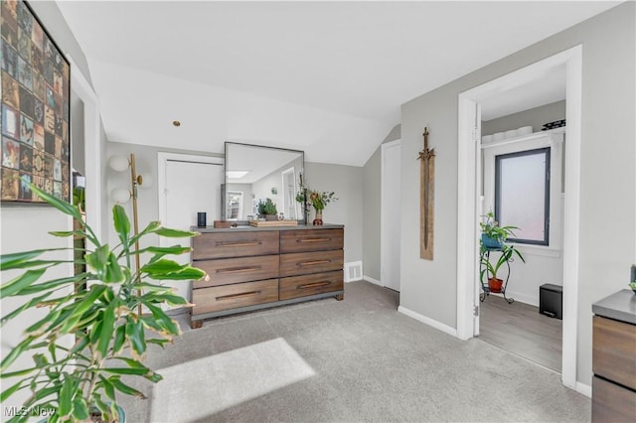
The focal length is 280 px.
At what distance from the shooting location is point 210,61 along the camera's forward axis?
92.1 inches

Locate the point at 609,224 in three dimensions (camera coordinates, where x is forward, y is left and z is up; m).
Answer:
(1.74, -1.83, -0.08)

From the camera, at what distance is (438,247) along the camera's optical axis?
9.31 feet

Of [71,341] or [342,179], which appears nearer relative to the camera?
[71,341]

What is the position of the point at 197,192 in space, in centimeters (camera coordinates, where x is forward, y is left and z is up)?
(354, 154, 25)

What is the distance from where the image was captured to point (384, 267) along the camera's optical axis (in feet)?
14.3

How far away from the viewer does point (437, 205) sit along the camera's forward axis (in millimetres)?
2852

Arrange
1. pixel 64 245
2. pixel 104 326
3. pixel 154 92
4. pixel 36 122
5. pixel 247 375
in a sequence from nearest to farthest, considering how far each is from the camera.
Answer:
pixel 104 326
pixel 36 122
pixel 64 245
pixel 247 375
pixel 154 92

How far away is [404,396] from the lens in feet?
5.93

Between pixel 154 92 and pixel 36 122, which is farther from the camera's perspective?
pixel 154 92

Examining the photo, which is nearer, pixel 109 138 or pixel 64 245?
pixel 64 245

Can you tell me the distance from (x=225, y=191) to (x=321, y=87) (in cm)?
172

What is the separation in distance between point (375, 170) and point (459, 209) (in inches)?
83.4

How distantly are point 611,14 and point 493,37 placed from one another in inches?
24.6

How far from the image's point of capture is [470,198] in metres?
2.64

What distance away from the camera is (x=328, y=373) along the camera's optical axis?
81.0 inches

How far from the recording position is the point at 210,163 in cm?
362

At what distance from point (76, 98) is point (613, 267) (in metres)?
4.27

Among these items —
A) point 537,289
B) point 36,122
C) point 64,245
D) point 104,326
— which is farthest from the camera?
point 537,289

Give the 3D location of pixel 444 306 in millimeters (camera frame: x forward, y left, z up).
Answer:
(2768, -1262, -945)

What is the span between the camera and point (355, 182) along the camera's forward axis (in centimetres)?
480

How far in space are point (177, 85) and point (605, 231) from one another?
3.61m

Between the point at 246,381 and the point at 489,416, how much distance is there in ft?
5.07
